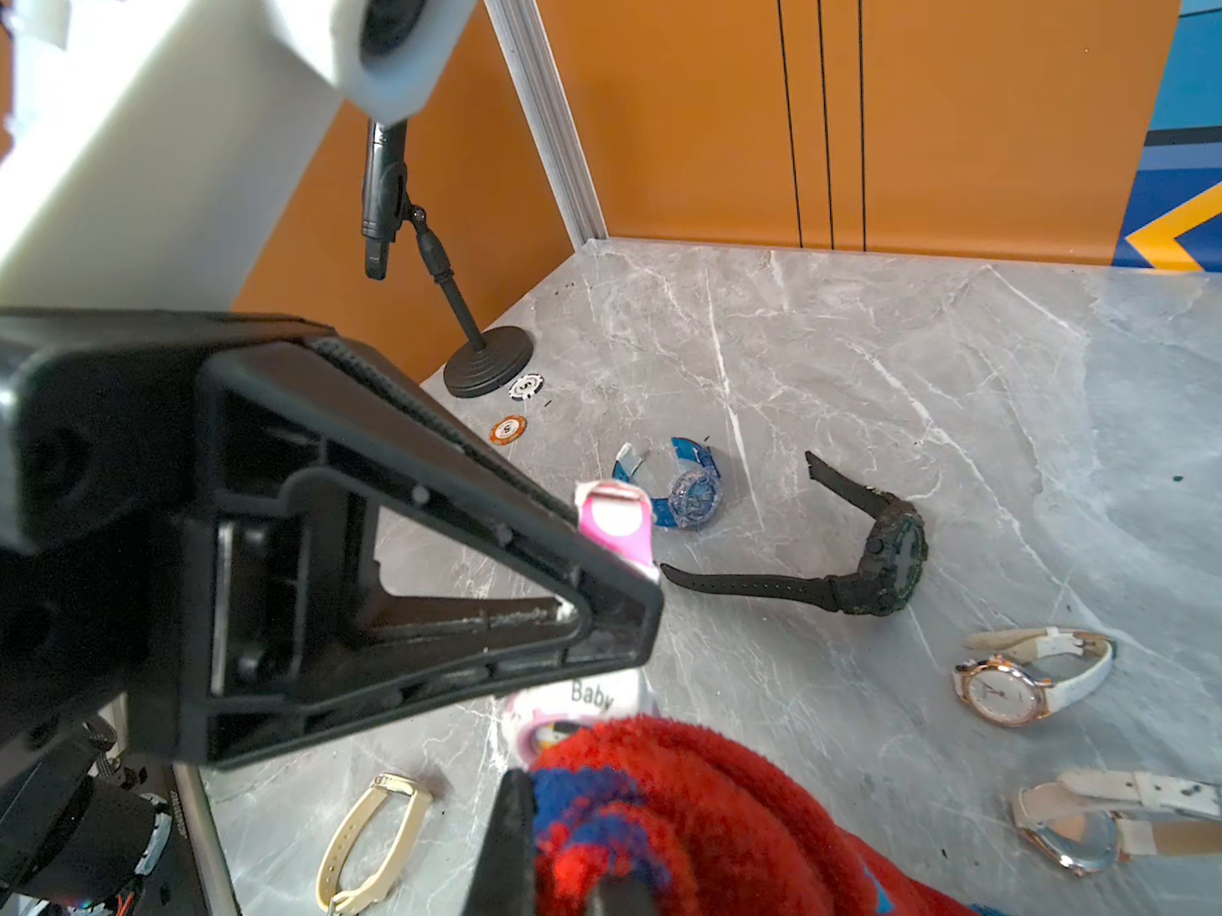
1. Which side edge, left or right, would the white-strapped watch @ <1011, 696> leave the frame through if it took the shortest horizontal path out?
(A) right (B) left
(A)
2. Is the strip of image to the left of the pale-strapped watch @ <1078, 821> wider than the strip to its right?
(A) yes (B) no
(A)
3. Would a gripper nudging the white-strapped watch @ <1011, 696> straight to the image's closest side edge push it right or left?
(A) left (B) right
(B)
